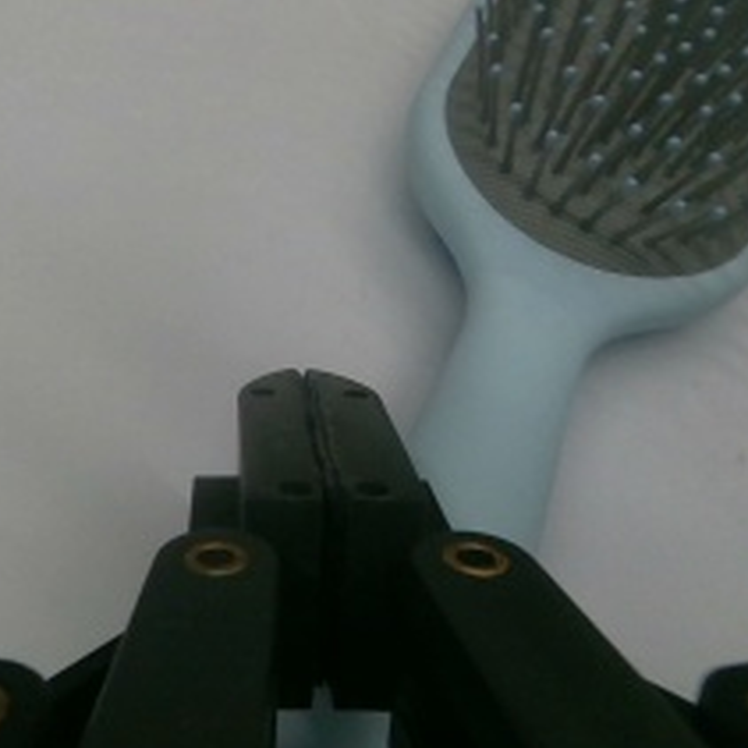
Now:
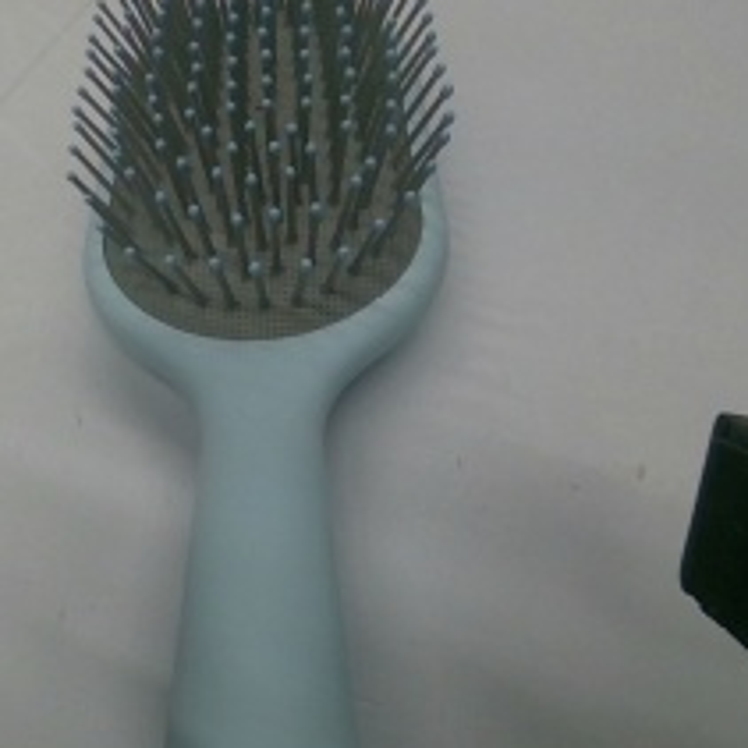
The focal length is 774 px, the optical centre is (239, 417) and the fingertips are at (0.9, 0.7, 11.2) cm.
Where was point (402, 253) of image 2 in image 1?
[732, 244]
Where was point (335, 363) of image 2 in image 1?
[623, 310]
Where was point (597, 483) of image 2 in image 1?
out of view
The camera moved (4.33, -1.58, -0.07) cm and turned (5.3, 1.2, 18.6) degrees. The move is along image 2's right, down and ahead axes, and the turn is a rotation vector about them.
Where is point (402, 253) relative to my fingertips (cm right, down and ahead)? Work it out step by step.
Match in image 1: (732, 244)
Lens distortion: small
Without the rotation = (732, 244) rotated by (-5.3, -1.2, -18.6) degrees = (632, 179)
Disparity in x = 632 - 402 = 230 px
Pixels from centre = 632 - 239 = 393 px
Depth = (focal length * move right - pixels from centre * move ahead) / disparity = (774 * 4.33 - 393 * (-0.07)) / 230 = (3351.42 - (-27.51)) / 230 = 3378.93 / 230 = 14.7 cm
Right of the camera = (x - centre x) * depth / focal length = (402 - 239) * 14.7 / 774 = 3.1 cm
Down from the camera = (y - centre y) * depth / focal length = (253 - 417) * 14.7 / 774 = -3.1 cm
From the fingertips = (right, down, depth) - fingertips = (3.1, -3.1, 14.7) - (0.9, 0.7, 11.2) = (2.2, -3.8, 3.5) cm
Between the fingers? no
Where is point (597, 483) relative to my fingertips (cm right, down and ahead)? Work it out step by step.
Match in image 1: out of view, so can't triangulate
Depth by eye ≈ 13.4 cm
Right of the camera = (x - centre x) * depth / focal length = (597 - 239) * 13.4 / 774 = 6.2 cm
Down from the camera = (y - centre y) * depth / focal length = (483 - 417) * 13.4 / 774 = 1.1 cm
From the fingertips = (right, down, depth) - fingertips = (6.2, 1.1, 13.4) - (0.9, 0.7, 11.2) = (5.3, 0.4, 2.2) cm
Between the fingers? no
